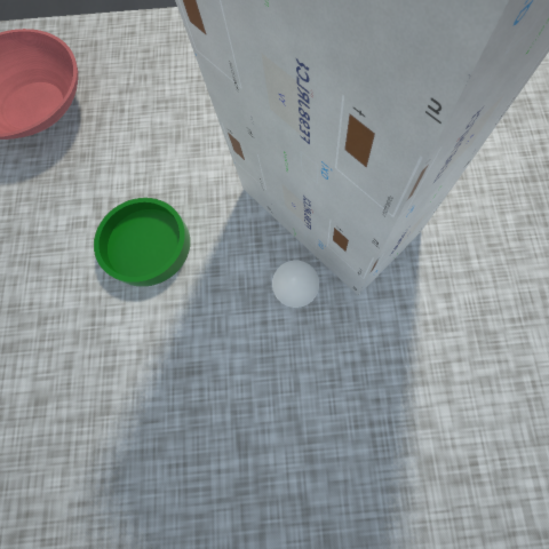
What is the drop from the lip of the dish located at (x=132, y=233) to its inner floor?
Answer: 1cm.
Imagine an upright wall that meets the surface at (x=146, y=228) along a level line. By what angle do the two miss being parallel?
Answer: 90°.
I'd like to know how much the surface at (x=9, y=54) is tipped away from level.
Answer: 47°.
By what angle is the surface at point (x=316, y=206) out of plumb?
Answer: 0°.
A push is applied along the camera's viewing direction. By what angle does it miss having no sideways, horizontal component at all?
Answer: 18°.
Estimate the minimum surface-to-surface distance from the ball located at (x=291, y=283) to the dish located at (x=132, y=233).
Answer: 7cm.
